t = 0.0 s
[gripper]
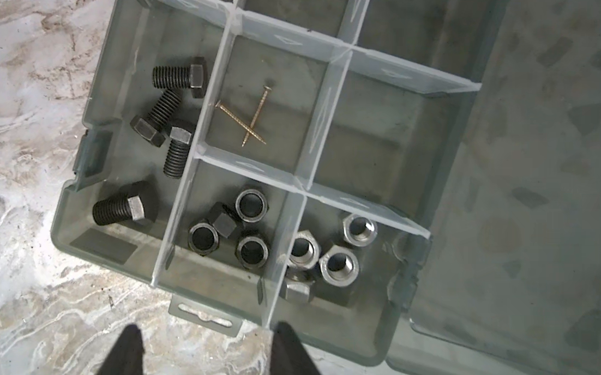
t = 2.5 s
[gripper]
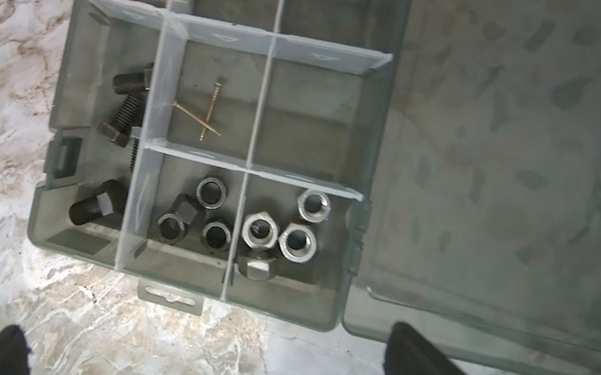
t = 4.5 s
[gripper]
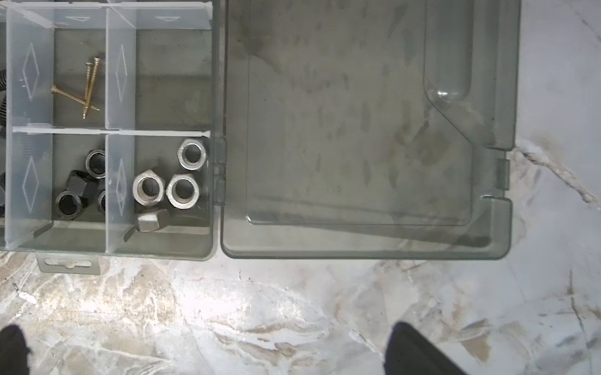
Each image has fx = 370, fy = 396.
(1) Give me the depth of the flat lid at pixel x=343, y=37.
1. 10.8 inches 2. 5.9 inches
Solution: 1
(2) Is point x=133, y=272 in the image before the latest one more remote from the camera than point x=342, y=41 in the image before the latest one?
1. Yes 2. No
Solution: 2
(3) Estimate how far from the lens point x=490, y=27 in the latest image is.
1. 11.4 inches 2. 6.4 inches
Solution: 1
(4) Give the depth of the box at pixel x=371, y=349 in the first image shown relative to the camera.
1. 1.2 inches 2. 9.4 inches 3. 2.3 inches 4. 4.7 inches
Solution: 2
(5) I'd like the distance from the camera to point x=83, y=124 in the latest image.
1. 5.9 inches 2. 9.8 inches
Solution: 2
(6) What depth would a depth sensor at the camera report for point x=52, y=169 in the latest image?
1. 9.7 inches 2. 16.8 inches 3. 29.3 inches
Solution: 1
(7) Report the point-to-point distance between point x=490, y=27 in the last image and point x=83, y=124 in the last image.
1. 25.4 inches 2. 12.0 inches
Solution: 2
